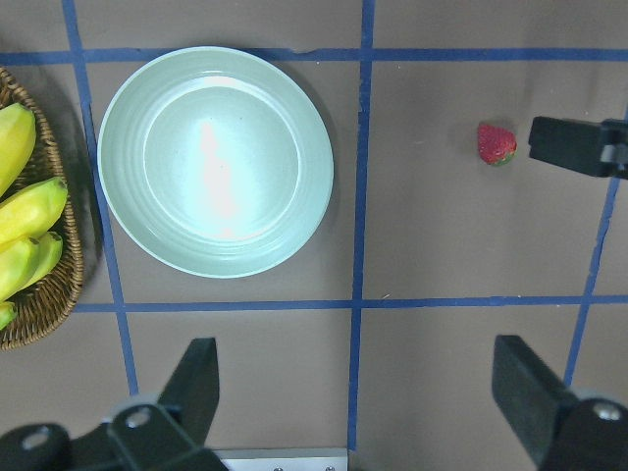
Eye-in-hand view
Measured at the fingertips, my distance to the strawberry located at (496,141) is 29.0 centimeters.
Pointing the TCP at the pale mint plate located at (217,161) means moving it in the image up.
The off-center distance of the pale mint plate located at (217,161) from the gripper centerline is 10.9 centimeters left.
The along-axis distance from the fingertips to the pale mint plate located at (217,161) works out to 25.8 centimeters.
